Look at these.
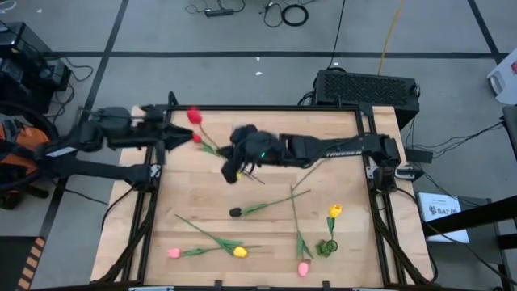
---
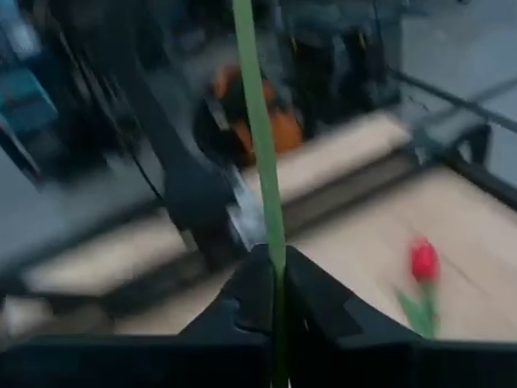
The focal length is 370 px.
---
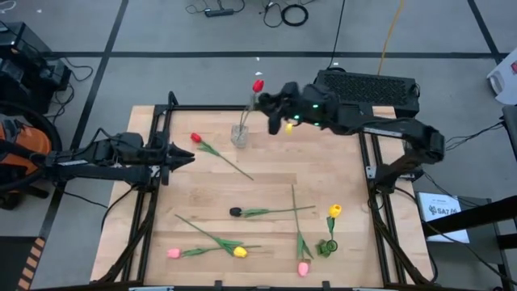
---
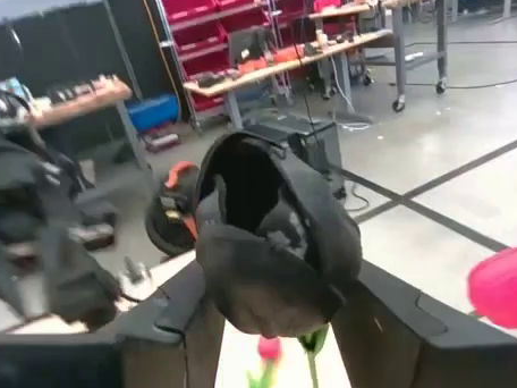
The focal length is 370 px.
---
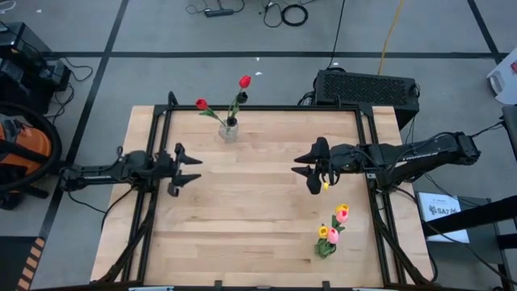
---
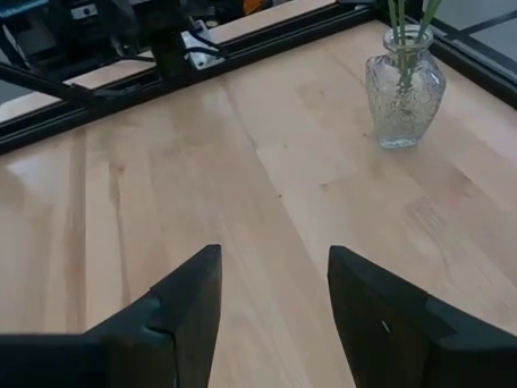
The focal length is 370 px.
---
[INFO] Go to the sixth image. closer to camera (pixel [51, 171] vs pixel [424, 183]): Pixel [424, 183]
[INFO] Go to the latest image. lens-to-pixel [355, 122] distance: 0.48 meters
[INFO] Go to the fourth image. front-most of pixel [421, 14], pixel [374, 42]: Pixel [374, 42]
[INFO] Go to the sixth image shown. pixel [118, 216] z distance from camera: 0.45 meters
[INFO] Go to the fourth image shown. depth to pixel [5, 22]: 3.81 meters
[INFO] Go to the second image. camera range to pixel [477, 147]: 0.56 meters
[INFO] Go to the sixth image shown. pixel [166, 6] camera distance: 0.41 meters
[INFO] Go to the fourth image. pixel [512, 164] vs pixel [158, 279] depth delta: 1.64 meters
